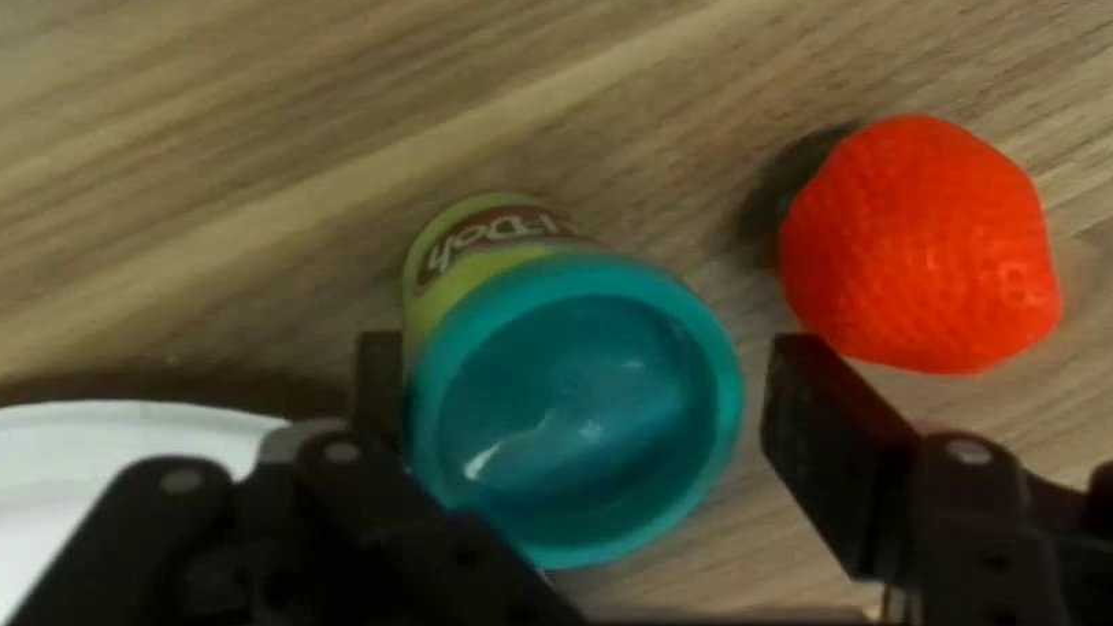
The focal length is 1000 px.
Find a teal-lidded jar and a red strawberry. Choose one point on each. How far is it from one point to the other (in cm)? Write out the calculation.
Teal-lidded jar: pixel (577, 408), depth ≈ 15.2 cm
Red strawberry: pixel (920, 245), depth ≈ 16.3 cm
Difference in the image plane ≈ 6.3 cm
Depth difference = 16.3 − 15.2 = 1.1 cm
Straight-line distance = √(difference in the image plane² + depth difference²) = √(6.3² + 1.1²) = 6.4 cm
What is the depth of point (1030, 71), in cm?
19.8
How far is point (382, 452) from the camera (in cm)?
12.3
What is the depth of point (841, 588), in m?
0.243
